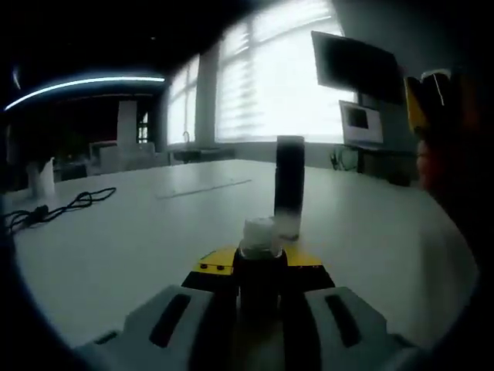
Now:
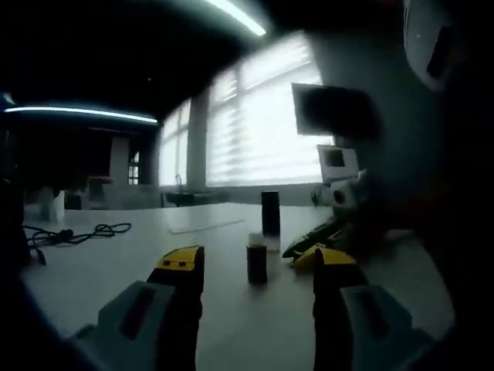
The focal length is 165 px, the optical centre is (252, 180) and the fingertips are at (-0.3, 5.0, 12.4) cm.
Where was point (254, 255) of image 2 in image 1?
[252, 262]
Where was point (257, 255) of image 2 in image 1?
[257, 263]
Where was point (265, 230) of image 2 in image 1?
[279, 204]
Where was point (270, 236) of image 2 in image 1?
[287, 211]
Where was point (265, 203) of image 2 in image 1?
[280, 162]
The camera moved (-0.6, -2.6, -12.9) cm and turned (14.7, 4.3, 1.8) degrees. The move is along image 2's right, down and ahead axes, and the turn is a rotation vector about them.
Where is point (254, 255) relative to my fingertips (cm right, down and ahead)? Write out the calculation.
Match in image 1: (252, 262)
Lens distortion: small
With the camera's turn undone = (252, 262) rotated by (-14.7, -4.3, -1.8) degrees = (242, 325)
Parallax in y = 325 - 255 = 70 px
Pixels from centre = 325 - 180 = 145 px
Depth = (focal length * move down - pixels from centre * move ahead) / parallax = (165 * (-2.6) - 145 * (-12.9)) / 70 = (-429 - (-1870.5)) / 70 = 1441.5 / 70 = 20.6 cm
Right of the camera ~ 0.2 cm
Down from the camera ~ 10.1 cm
From the fingertips = (right, down, depth) - fingertips = (0.2, 10.1, 20.6) - (-0.3, 5.0, 12.4) = (0.5, 5.1, 8.2) cm
Between the fingers? no
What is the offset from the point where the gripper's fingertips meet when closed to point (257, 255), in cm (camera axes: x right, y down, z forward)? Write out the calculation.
Match in image 1: (257, 263)
Lens distortion: small
With the camera's turn undone = (257, 263) rotated by (-14.7, -4.3, -1.8) degrees = (248, 325)
Parallax in y = 325 - 255 = 70 px
Pixels from centre = 325 - 180 = 145 px
Depth = (focal length * move down - pixels from centre * move ahead) / parallax = (165 * (-2.6) - 145 * (-12.9)) / 70 = (-429 - (-1870.5)) / 70 = 1441.5 / 70 = 20.6 cm
Right of the camera ~ 0.6 cm
Down from the camera ~ 10.2 cm
From the fingertips = (right, down, depth) - fingertips = (0.6, 10.2, 20.6) - (-0.3, 5.0, 12.4) = (0.9, 5.2, 8.2) cm
Between the fingers? no
